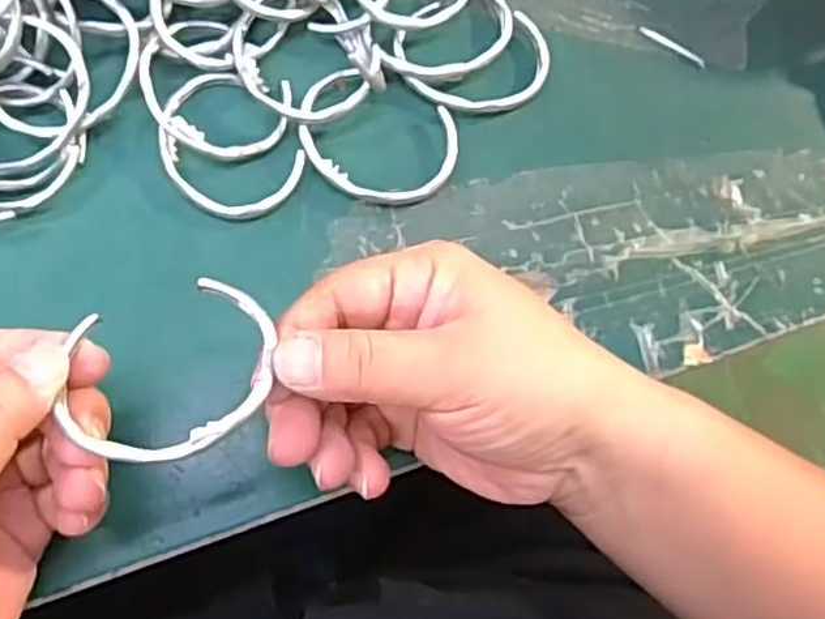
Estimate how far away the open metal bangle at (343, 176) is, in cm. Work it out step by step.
Edges: (306, 158), (457, 132)
Actual size ≈ 6.4 cm
Size in the image = √((457 - 306)² + (158 - 132)²) = 153 px
Focal length ≈ 800 px
Depth = focal length · actual size / size in the image = 800 · 6.4 / 153 = 33.5 cm
